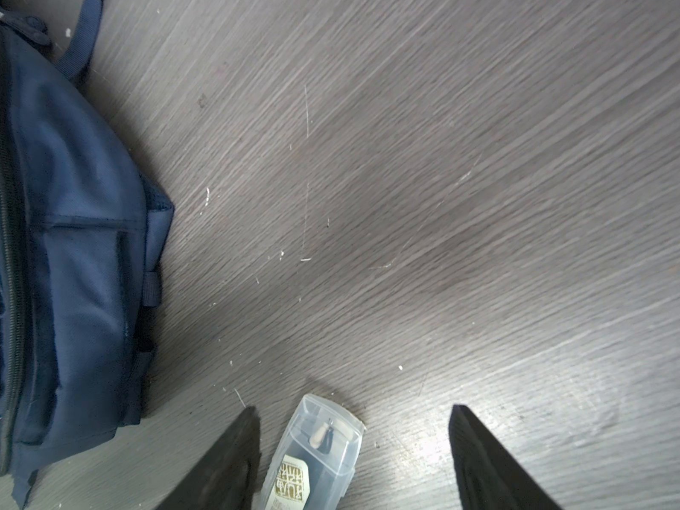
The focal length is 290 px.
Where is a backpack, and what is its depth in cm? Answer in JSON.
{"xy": [69, 219], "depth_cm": 17.6}
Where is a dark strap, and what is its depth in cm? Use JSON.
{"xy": [74, 60], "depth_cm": 24.5}
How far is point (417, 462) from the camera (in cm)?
16.0
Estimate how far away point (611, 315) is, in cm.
12.2
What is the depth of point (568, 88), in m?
0.124
